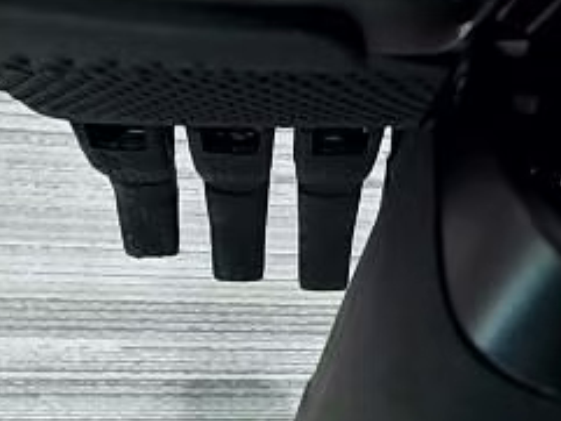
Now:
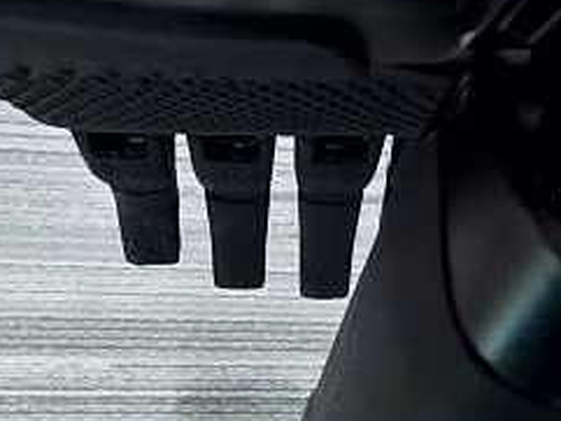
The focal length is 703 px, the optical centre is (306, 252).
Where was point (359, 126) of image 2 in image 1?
on the gripper
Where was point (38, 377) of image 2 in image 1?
[45, 360]
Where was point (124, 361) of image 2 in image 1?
[132, 344]
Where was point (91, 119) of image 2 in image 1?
on the gripper
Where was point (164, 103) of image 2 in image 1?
on the gripper
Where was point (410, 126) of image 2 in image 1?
on the gripper
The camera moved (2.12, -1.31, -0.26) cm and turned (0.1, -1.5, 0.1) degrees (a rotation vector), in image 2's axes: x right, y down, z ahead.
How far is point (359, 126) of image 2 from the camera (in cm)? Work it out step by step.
In image 1: it moves with the camera, so can't triangulate
Depth by eye ≈ 7.8 cm
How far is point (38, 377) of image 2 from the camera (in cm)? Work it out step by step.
In image 1: (45, 360)
Lens distortion: small
With the camera's turn undone = (45, 360) rotated by (-0.1, 1.5, -0.1) degrees = (66, 361)
Disparity in x = 66 − 38 = 28 px
Pixels from centre = 66 − 306 = -240 px
Depth = (focal length × move right − pixels from centre × move ahead) ÷ disparity = (703 × 2.12 − (-240) × (-0.26)) ÷ 28 = (1490.36 − 62.4) ÷ 28 = 1427.96 ÷ 28 = 51.0 cm
